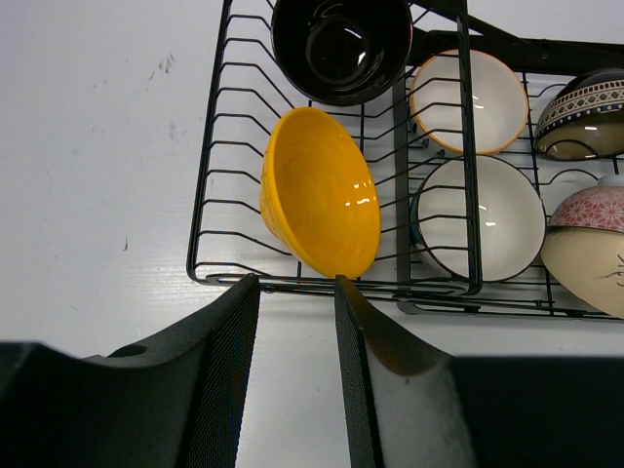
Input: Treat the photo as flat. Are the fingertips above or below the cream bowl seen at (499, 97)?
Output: Below
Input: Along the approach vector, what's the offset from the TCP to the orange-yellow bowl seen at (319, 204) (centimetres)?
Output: About 12 cm
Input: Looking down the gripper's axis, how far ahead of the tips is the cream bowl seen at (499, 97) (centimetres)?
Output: About 26 cm
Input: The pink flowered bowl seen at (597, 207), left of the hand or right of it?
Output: Right
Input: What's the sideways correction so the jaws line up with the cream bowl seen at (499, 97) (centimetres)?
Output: Right: 19 cm
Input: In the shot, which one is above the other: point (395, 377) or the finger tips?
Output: The finger tips
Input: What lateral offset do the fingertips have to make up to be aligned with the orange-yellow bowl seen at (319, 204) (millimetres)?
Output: Right: 11 mm
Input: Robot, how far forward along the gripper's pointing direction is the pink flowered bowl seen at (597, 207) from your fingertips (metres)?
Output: About 0.14 m
